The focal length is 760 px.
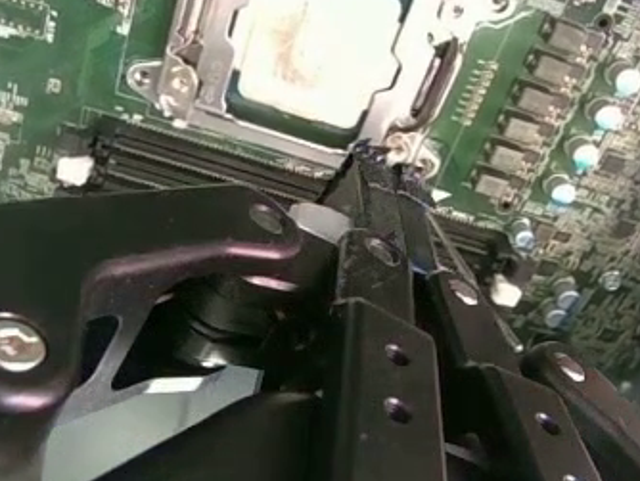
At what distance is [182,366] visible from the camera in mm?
105

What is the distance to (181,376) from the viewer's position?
0.104 meters

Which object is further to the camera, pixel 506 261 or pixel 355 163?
pixel 506 261

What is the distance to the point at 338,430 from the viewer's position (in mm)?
76

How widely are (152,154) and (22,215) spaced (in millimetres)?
163

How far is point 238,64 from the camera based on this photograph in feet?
0.734

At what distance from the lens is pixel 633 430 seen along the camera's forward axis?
0.108m

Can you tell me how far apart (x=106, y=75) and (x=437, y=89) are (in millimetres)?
101

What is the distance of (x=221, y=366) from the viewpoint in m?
0.109

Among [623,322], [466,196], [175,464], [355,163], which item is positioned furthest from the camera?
[623,322]

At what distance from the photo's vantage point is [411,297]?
0.112 m

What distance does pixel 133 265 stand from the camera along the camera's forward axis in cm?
8.8

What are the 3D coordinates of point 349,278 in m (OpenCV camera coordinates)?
(0.004, 0.005, 0.109)

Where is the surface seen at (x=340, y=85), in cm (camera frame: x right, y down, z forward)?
(0.6, -4.6, 22.6)

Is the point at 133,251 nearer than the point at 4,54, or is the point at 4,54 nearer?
the point at 133,251

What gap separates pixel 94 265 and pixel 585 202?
208 millimetres

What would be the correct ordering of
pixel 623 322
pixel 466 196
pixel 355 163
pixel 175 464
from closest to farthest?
1. pixel 175 464
2. pixel 355 163
3. pixel 466 196
4. pixel 623 322

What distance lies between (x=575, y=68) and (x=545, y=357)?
0.141 metres

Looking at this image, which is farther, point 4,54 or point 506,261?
point 506,261

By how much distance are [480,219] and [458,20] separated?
0.235ft

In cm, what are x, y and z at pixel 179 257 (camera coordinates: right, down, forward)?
(-1.7, 0.2, 9.4)

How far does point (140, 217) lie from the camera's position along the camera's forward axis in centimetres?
9.6

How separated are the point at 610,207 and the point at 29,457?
22.7 cm
